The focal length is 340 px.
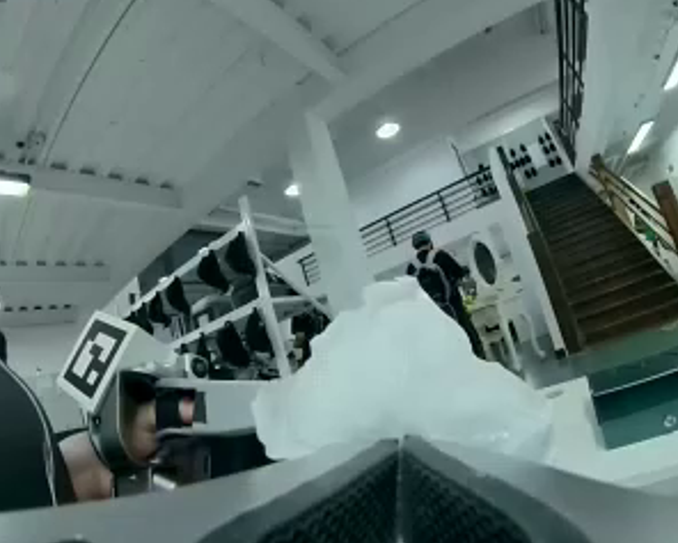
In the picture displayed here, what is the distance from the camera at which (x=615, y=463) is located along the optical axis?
1.301 feet

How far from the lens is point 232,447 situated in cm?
23.2

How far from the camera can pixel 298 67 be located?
6.856 ft

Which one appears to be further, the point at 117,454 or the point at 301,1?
the point at 301,1

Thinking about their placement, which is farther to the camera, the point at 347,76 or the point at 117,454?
the point at 347,76

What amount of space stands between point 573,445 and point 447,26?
2101 mm

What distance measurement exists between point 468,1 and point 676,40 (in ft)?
8.89

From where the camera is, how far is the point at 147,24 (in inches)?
58.65

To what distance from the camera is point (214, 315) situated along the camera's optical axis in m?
2.21

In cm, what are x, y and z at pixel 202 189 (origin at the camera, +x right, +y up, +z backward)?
(-115.8, 68.5, -285.1)

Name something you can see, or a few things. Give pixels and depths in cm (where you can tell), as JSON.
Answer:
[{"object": "crumpled white paper", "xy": [399, 372]}, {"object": "dark green open box", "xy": [663, 395], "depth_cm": 46.3}]

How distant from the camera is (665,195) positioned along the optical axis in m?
2.26

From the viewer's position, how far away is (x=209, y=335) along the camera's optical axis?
6.261 ft

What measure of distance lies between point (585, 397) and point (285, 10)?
2.21 meters

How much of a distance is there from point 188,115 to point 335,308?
5.450ft

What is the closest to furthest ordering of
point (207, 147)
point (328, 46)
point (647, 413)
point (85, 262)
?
point (647, 413) < point (328, 46) < point (207, 147) < point (85, 262)

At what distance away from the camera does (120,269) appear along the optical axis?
154.31 inches

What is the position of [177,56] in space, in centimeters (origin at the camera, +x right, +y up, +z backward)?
(-95.7, 120.7, -174.6)
